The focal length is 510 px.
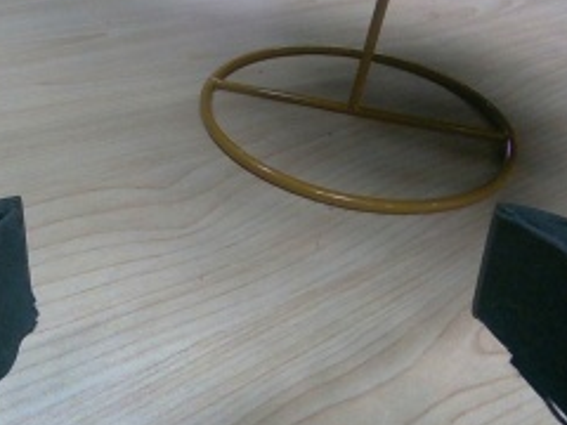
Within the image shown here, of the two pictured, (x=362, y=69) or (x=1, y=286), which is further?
(x=362, y=69)

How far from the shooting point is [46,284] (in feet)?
0.537

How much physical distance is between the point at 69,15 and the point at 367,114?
22.1cm

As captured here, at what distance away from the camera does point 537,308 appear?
0.086 m

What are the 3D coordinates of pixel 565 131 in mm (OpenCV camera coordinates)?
(150, -44, 300)

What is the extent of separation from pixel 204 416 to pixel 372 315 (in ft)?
0.220

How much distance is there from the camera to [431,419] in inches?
5.94

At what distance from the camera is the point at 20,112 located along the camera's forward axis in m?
0.241

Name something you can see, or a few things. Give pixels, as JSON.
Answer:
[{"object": "yellow wire stand", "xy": [357, 126]}]

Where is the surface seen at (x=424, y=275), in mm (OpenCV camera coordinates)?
(50, 23, 196)

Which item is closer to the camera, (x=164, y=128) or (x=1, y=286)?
(x=1, y=286)

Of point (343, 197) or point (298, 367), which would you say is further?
point (343, 197)

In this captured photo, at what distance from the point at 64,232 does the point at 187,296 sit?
0.182 ft

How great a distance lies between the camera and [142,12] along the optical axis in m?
0.362

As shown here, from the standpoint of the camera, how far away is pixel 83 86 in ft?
0.888

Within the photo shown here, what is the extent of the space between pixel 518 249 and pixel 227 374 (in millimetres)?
92

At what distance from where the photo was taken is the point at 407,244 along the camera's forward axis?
0.208 meters

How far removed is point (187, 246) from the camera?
0.188 m
